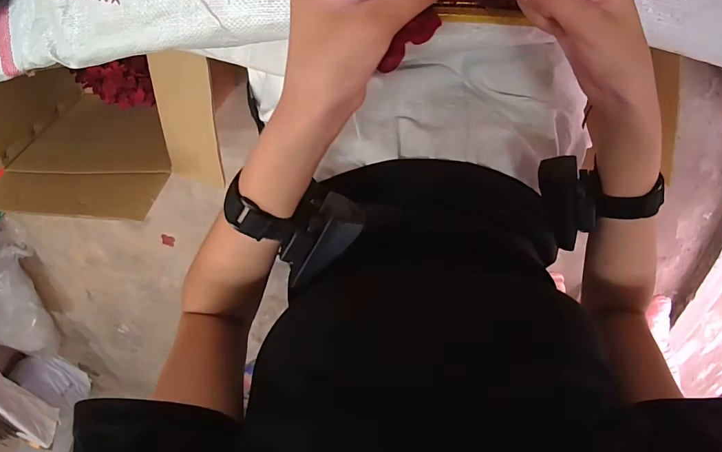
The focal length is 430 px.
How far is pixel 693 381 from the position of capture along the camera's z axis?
6.369 feet

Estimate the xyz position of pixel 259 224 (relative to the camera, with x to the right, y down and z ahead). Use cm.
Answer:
(-6.5, -0.1, 27.0)

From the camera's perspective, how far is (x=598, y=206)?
0.267 meters

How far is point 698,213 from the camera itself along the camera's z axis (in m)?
1.133

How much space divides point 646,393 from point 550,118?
250 mm

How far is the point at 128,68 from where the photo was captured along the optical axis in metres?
0.809

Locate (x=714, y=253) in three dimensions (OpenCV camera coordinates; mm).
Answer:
(1370, 121, 1215)

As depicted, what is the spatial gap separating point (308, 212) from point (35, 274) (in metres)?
1.829

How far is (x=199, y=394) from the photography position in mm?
242

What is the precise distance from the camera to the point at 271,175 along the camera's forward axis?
251mm

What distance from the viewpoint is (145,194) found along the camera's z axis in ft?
2.115

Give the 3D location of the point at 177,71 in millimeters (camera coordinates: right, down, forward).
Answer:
(-263, -221, 541)

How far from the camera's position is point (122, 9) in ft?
0.956

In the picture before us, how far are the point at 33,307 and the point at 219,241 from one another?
173.5 cm

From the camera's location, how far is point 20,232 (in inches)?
51.92
